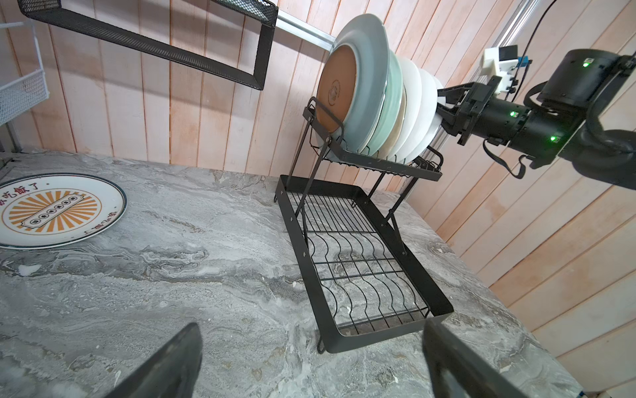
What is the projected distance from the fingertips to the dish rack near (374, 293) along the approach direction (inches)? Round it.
about 12 inches

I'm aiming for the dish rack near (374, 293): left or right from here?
right

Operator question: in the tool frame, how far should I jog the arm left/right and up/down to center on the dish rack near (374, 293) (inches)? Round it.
6 inches right / 12 inches down

